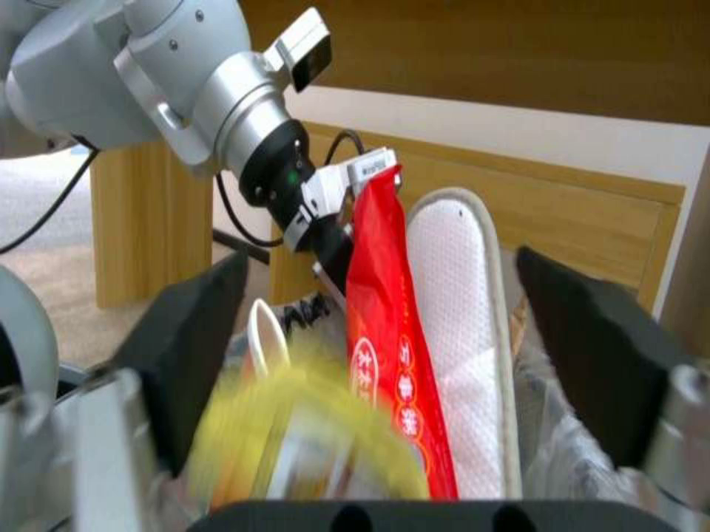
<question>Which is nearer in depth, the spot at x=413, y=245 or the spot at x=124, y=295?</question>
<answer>The spot at x=413, y=245</answer>
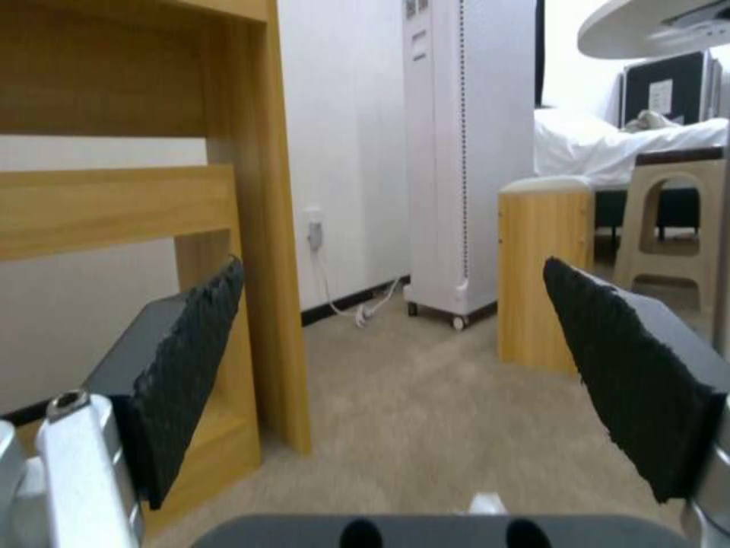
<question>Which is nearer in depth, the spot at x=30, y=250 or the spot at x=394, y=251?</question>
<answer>The spot at x=30, y=250</answer>
